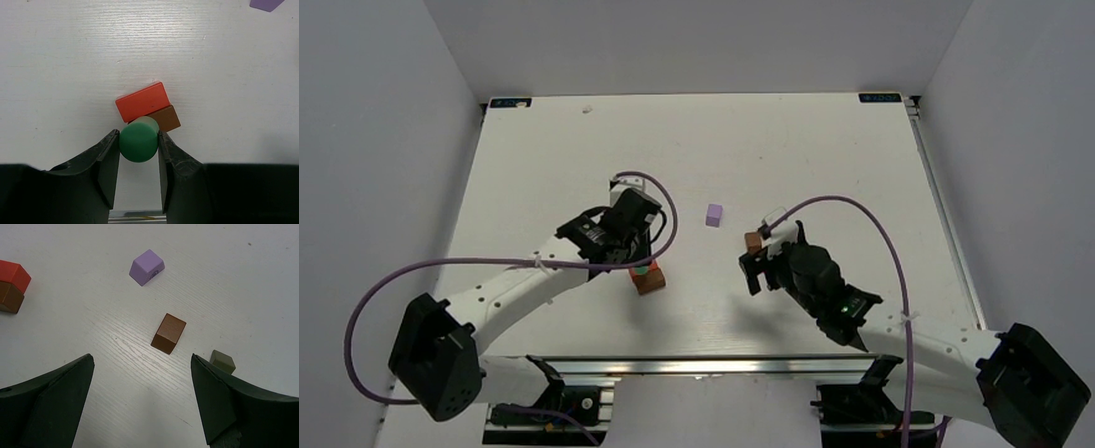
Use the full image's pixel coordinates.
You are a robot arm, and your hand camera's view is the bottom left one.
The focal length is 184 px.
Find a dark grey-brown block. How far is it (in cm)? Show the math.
Pixel: (222, 361)
Edge pixels: (211, 355), (235, 368)
Size in the image = sqrt((235 - 211)^2 + (368 - 355)^2) = 27 px
Real size ≈ 3.4 cm
Depth = focal length * real size / size in the image = 184 * 3.4 / 27 = 23.2 cm
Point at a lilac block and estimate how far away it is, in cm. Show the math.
Pixel: (147, 267)
Edge pixels: (132, 277), (158, 257)
Size in the image = sqrt((158 - 132)^2 + (277 - 257)^2) = 33 px
Real size ≈ 5.0 cm
Depth = focal length * real size / size in the image = 184 * 5.0 / 33 = 27.9 cm
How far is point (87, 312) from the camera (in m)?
0.258
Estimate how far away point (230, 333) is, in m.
0.271
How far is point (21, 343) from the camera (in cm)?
23.5
